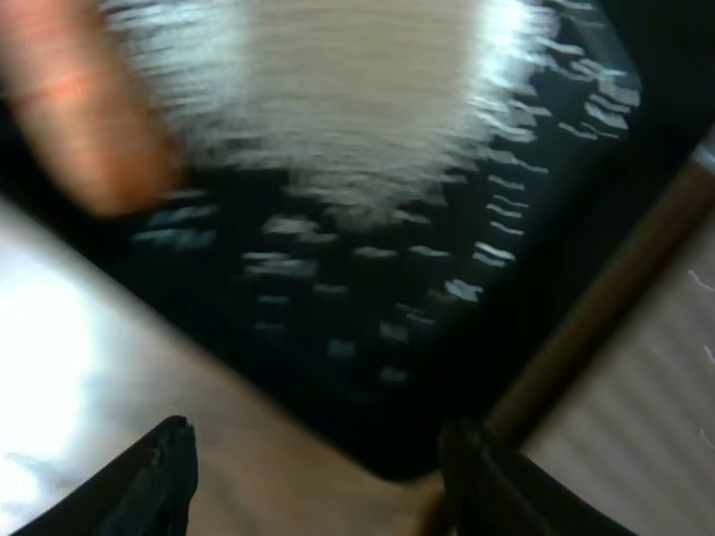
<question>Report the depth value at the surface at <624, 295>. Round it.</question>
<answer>0.23 meters</answer>
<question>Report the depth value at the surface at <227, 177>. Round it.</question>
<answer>0.15 meters</answer>
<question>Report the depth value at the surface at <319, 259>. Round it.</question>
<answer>0.17 meters</answer>
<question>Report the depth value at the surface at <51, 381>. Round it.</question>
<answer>0.14 meters</answer>
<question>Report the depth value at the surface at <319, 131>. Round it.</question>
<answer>0.16 meters</answer>
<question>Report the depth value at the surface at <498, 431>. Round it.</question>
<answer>0.22 meters</answer>
